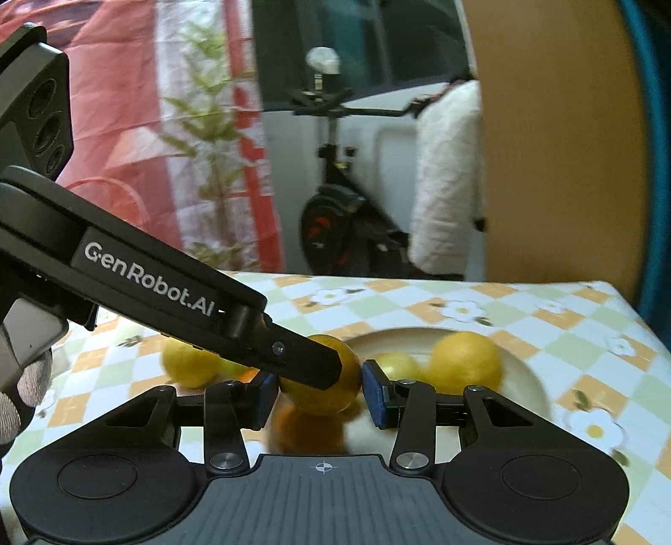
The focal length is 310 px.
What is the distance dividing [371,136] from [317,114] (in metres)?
0.474

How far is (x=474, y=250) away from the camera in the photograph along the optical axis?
0.889 m

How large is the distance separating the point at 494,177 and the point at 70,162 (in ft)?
3.719

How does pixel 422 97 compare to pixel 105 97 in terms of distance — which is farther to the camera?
pixel 422 97

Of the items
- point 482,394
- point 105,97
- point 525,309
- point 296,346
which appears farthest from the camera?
point 105,97

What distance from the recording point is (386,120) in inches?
51.46

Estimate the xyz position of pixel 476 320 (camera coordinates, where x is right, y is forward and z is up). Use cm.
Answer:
(15.7, 32.5, -5.1)

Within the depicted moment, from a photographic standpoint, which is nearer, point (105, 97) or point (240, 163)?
point (105, 97)

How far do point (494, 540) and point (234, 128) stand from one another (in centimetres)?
121.5

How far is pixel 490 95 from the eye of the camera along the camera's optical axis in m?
0.440

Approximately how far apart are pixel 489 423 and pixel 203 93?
1.201 meters

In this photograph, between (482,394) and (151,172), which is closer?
(482,394)

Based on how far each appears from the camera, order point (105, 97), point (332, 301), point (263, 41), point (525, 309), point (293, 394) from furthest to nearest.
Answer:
point (263, 41) → point (105, 97) → point (332, 301) → point (525, 309) → point (293, 394)

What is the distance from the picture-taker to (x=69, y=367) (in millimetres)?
294

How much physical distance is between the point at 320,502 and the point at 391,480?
0.014m

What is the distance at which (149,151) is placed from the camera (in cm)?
86.0

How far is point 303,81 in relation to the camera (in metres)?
1.616

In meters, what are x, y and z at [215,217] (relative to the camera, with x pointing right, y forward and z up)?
(-0.425, 1.069, 0.201)

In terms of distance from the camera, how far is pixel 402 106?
119.6cm

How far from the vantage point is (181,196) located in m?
0.971

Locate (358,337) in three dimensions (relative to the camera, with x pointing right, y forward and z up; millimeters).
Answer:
(21, 276, -58)

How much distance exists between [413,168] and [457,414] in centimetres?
132.9

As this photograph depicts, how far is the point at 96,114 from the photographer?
2.295 feet
